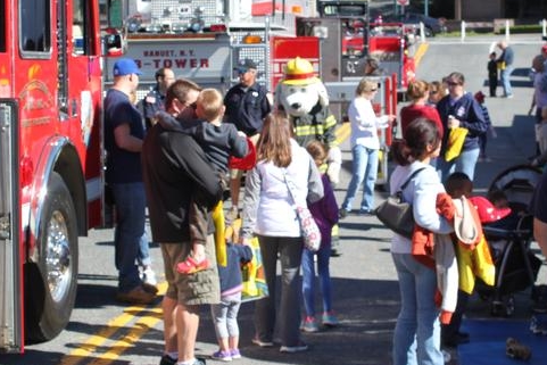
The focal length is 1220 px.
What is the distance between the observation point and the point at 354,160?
47.6 ft

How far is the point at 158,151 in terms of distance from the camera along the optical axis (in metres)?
7.54

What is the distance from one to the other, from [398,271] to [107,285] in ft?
14.5

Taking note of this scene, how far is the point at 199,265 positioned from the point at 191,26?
11.5 meters

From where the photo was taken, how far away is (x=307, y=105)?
1198 cm

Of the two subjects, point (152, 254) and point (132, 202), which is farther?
point (152, 254)

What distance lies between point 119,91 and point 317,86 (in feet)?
8.80

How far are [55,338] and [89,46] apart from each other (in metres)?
2.70

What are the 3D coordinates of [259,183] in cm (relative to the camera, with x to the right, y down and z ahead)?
(-9, 1, 839)

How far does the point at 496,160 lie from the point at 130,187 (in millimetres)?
12096

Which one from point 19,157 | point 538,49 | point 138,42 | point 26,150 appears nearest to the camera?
point 19,157

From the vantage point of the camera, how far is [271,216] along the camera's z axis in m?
8.36

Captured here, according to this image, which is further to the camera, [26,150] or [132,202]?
[132,202]

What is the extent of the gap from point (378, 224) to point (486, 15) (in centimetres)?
6052

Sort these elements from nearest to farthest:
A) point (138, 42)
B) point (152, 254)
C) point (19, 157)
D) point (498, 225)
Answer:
point (19, 157) < point (498, 225) < point (152, 254) < point (138, 42)

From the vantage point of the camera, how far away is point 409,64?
33208 millimetres

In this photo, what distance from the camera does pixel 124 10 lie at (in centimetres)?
1115

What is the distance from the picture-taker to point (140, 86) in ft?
59.3

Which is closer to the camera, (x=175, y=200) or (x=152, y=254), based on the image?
(x=175, y=200)

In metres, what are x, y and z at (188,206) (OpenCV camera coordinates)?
(-0.53, 0.15, 7.62)

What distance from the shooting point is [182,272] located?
7603mm

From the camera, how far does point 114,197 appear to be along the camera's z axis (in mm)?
10211

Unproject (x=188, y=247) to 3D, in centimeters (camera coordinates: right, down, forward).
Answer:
(-53, 40, 762)
